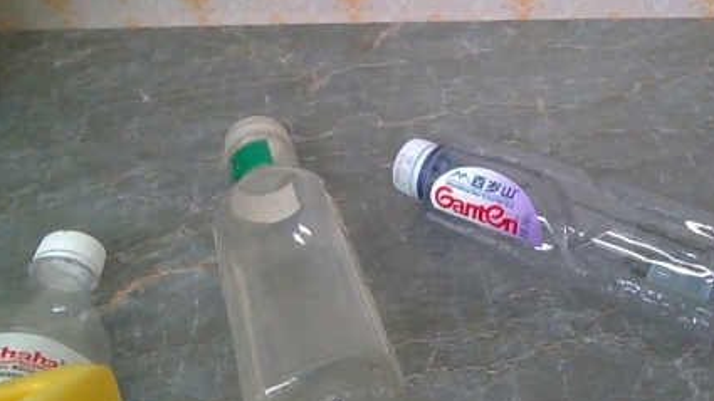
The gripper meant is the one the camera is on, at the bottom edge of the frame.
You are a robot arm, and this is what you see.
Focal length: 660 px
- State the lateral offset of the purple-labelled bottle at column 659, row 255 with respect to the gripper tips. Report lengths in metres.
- 0.094 metres right
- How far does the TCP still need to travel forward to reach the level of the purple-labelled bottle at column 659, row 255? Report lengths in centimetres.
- approx. 17.3 centimetres
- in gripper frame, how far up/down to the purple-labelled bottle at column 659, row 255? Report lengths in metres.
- 0.097 metres down
